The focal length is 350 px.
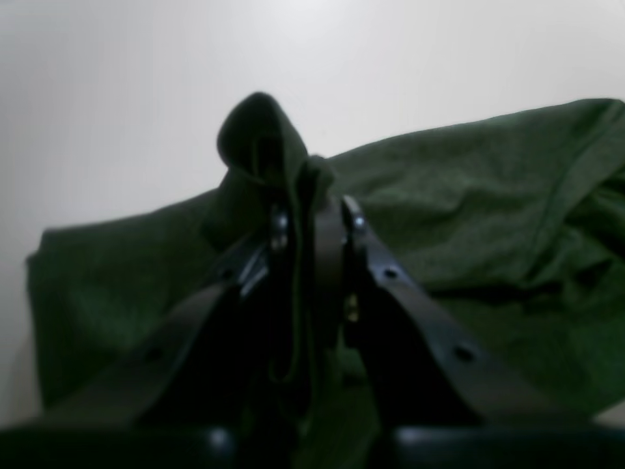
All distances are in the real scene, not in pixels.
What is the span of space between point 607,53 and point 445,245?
25.0 cm

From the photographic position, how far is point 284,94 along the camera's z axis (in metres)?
0.23

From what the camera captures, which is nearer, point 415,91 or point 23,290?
point 23,290

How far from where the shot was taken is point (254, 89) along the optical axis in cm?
22.9

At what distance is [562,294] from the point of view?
0.20 m

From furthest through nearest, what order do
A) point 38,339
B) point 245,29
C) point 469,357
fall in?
point 245,29, point 38,339, point 469,357

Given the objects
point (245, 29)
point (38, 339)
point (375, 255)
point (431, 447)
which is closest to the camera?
point (431, 447)

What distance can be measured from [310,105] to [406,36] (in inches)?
3.90

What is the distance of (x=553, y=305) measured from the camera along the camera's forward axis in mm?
197

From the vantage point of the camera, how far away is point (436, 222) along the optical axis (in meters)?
0.20

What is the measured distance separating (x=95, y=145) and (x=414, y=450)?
225mm

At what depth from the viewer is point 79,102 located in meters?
0.21

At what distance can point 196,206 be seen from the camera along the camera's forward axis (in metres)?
0.19

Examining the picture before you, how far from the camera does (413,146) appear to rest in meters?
0.21

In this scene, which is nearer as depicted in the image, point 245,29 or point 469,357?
point 469,357

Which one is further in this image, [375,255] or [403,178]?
[403,178]

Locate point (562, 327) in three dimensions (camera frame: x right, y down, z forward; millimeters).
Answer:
(139, 52, 195)

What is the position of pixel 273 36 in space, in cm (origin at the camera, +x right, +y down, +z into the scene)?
(-2.7, -13.6, 24.4)

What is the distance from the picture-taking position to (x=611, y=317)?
0.666 feet

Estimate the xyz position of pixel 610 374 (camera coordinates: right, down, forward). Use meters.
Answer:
(0.165, 0.078, 0.192)

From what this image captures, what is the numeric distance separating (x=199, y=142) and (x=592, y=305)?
0.812ft

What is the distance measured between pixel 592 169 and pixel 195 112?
24.9 cm
